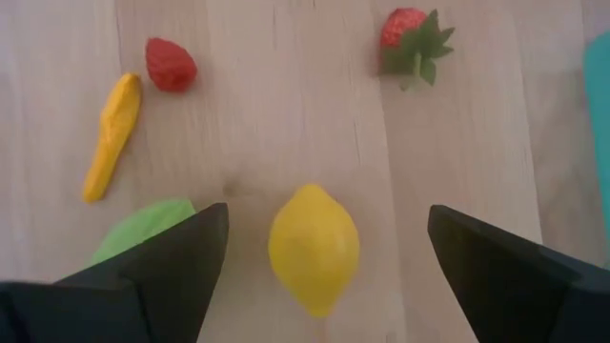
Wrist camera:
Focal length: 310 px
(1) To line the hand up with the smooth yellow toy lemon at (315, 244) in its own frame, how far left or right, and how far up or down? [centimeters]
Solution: left: 0.6 centimeters, down: 2.0 centimeters
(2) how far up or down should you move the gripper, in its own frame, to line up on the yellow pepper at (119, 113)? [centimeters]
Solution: up: 2.8 centimeters
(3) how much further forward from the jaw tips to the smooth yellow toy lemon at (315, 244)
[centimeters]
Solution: about 1.6 centimeters
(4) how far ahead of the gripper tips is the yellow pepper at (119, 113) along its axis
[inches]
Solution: about 2.2 inches
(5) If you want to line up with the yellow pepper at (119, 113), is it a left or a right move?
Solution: left
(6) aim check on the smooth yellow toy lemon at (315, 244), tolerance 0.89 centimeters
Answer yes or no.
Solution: no
